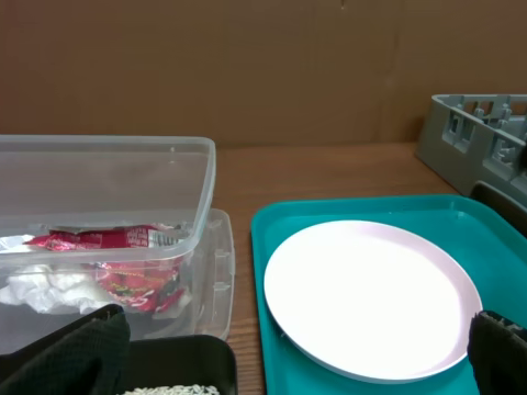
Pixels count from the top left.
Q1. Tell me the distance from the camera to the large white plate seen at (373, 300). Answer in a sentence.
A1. By my estimate, the large white plate is 12.5 in from the camera.

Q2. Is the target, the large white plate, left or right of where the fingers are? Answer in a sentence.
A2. Relative to the end effector, the large white plate falls on the right.

